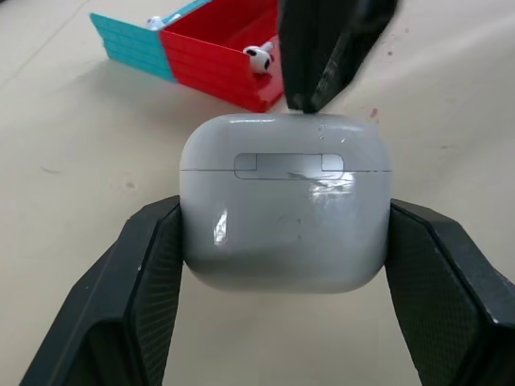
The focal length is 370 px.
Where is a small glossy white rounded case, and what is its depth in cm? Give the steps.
Position in the image: (286, 193)
Endpoints: (180, 203), (389, 203)
Span in pixels = 389 - 180 = 209 px
True span ≈ 5.0 cm
Distance from the camera = focal length × true span / span in pixels = 370 × 5.0 / 209 = 8.9 cm
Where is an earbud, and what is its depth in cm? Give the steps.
Position in the image: (261, 58)
Endpoints: (257, 46), (264, 73)
Span in pixels = √((264 - 257)² + (73 - 46)²) = 28 px
True span ≈ 1.5 cm
Distance from the camera = focal length × true span / span in pixels = 370 × 1.5 / 28 = 19.8 cm
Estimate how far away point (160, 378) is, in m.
0.071
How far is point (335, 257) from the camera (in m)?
0.084
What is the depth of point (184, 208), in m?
0.091
